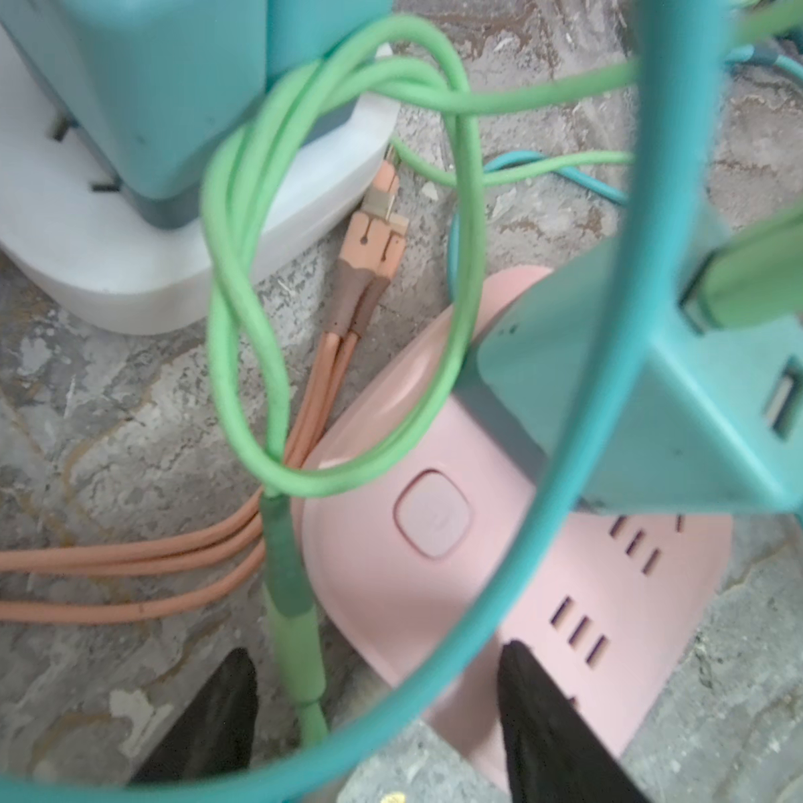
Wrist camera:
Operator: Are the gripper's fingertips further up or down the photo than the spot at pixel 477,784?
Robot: In the photo, the gripper's fingertips appear further up.
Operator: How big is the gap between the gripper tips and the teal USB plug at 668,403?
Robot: The teal USB plug at 668,403 is located 7.4 cm from the end effector's fingertips.
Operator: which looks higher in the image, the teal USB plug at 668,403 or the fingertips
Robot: In the image, the teal USB plug at 668,403 appears higher than the fingertips.
